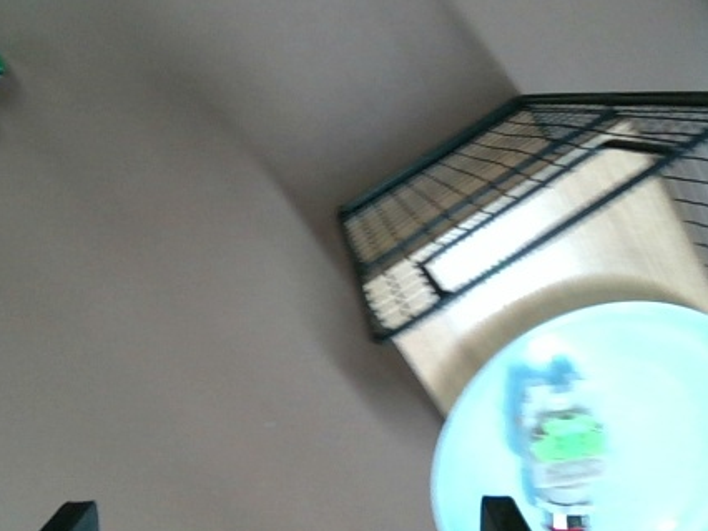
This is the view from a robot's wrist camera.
I need to know: is pixel <549, 118> nearer the camera than pixel <622, 216> is? Answer: no
Which is closest to the camera between pixel <331, 362> and pixel <587, 178>? Answer: pixel <587, 178>
Pixel <256, 332> closer than 30 centimeters to the lens? Answer: no
Looking at this photo, what's the depth of pixel <531, 191>? A rough figure will do. Answer: 29 centimeters
Compute the depth of pixel <600, 90> in camera coordinates. A rough figure will do. Answer: 45 centimeters
Estimate the distance that separates pixel <531, 191> and pixel <331, 362>. A rough figure will do. Answer: 25 centimeters
